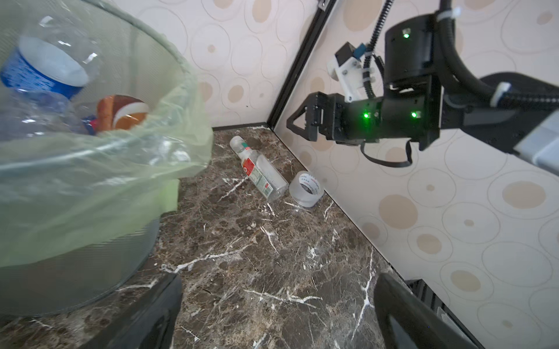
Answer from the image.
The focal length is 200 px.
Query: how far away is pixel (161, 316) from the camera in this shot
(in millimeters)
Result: approx. 79 millimeters
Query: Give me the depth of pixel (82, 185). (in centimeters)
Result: approx. 9.9 centimeters
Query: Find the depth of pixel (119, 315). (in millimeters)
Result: approx. 274 millimeters
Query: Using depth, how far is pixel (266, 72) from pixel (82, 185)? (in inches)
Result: approx. 25.0 inches
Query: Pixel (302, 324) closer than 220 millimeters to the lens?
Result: no
